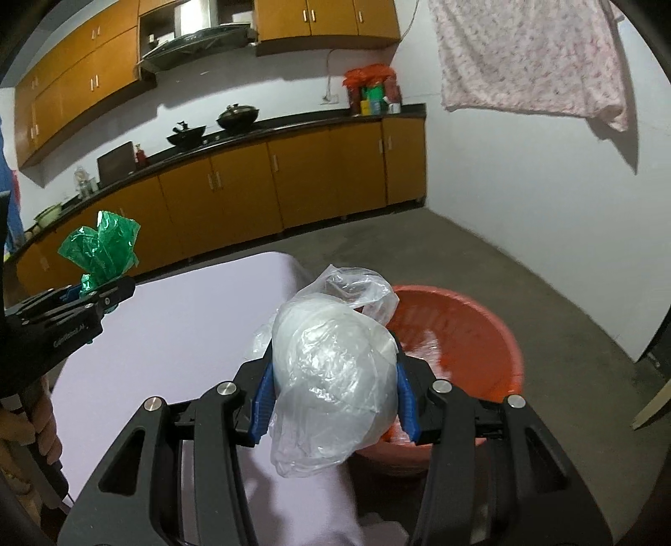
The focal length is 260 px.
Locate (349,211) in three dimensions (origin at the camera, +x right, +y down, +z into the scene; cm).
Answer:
(9.9, -44.7, 184.8)

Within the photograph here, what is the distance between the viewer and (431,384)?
76 mm

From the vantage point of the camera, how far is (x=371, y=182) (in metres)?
1.777

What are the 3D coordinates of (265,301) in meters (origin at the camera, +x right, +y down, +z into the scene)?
(-0.115, 0.046, 0.412)

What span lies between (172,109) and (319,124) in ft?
4.242

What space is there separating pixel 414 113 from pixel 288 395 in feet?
6.715

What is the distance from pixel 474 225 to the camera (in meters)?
1.518

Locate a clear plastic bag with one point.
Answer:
(331, 366)

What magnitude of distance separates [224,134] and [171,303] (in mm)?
1635

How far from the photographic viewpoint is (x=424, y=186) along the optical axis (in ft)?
6.271

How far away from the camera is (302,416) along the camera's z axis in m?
0.083

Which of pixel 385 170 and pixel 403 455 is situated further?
pixel 385 170

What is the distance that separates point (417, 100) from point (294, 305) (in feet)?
6.906

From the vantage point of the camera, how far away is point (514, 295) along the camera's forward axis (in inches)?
40.14

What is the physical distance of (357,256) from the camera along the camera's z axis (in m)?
1.499

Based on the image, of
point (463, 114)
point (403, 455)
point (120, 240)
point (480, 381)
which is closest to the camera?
point (120, 240)

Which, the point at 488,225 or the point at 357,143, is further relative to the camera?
the point at 357,143

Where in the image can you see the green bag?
(103,248)

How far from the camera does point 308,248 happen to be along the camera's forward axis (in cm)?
165.3

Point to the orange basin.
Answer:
[482,324]
